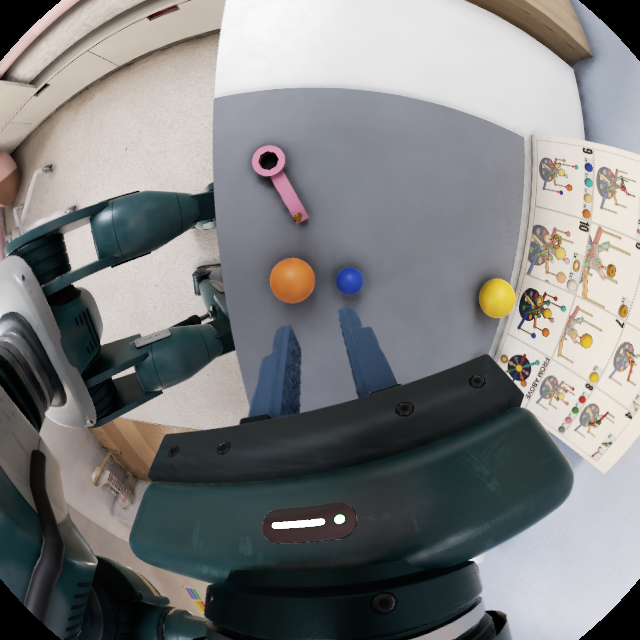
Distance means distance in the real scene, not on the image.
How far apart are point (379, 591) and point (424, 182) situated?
11.65 inches

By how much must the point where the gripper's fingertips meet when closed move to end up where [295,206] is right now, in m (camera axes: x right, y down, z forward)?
(-0.023, -0.118, 0.073)

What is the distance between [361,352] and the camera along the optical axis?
102 millimetres

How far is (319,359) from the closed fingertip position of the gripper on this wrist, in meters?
0.173

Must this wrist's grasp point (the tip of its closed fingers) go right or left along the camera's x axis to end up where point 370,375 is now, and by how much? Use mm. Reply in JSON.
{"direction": "right", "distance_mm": 19}

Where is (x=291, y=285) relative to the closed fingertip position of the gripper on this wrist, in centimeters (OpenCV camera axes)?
(-2.6, -3.8, 7.5)

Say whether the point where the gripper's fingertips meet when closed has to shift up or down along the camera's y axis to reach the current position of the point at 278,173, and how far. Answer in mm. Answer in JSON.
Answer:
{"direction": "up", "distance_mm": 148}

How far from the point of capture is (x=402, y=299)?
11.26 inches

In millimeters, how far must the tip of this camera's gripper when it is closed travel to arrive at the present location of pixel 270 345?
168

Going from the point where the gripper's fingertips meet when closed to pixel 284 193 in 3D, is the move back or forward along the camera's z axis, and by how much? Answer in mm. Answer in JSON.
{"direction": "forward", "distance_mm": 67}

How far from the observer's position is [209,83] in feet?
1.850

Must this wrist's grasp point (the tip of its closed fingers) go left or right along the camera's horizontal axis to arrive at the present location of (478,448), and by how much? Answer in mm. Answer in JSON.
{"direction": "right", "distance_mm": 33}

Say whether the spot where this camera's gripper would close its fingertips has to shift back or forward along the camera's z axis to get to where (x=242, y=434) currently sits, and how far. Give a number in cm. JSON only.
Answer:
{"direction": "back", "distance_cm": 8.9}

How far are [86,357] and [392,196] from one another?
1.550ft

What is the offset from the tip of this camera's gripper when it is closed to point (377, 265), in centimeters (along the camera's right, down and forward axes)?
(6.5, -6.7, 11.3)

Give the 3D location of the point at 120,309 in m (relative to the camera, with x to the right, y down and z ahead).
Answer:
(-1.005, -0.053, 0.966)

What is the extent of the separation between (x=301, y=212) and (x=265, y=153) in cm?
7.2

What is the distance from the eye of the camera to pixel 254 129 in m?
0.192

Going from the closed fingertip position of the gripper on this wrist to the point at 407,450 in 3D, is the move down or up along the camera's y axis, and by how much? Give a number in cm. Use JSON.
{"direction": "down", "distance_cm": 2.3}

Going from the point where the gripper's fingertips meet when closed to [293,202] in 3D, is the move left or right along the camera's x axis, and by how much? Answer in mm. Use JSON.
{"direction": "left", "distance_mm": 25}
